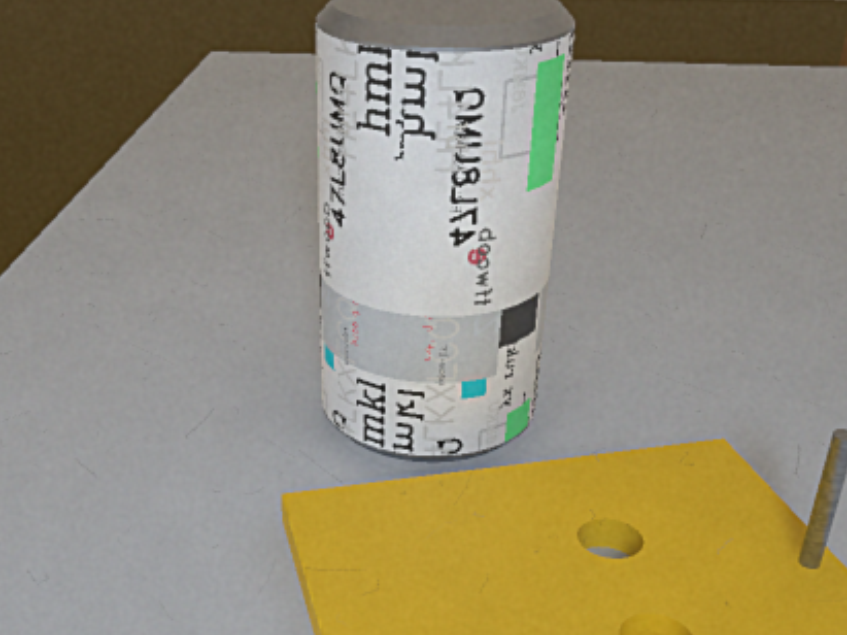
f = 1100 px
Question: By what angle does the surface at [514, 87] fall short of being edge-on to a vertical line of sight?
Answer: 0 deg

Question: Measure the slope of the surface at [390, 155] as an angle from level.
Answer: 90 deg

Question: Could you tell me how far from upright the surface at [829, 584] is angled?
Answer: 90 deg

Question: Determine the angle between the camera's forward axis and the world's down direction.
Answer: 64 deg

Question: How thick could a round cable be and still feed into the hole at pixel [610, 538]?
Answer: 0.6 in

